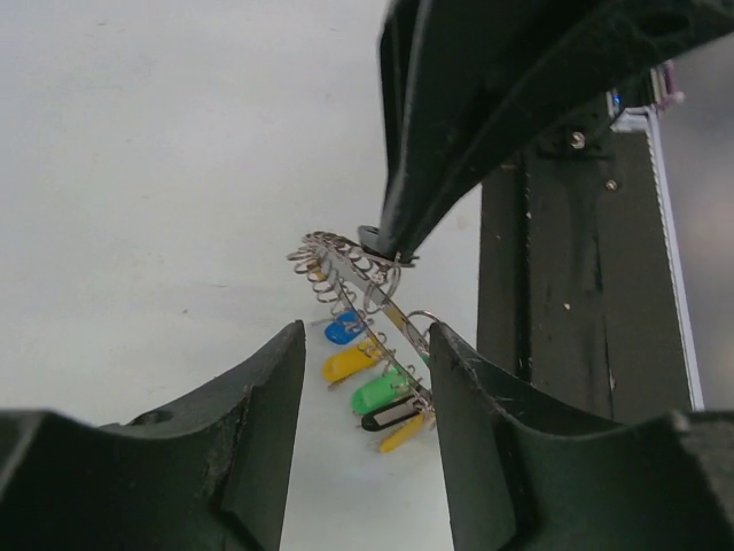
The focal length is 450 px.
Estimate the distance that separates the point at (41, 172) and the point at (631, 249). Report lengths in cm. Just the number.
58.2
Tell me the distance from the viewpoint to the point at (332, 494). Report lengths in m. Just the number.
0.325
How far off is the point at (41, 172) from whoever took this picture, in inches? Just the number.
18.2
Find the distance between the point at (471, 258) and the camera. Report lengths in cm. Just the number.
40.2
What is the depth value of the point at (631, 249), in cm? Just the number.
38.9
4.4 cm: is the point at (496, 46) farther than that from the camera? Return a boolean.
True
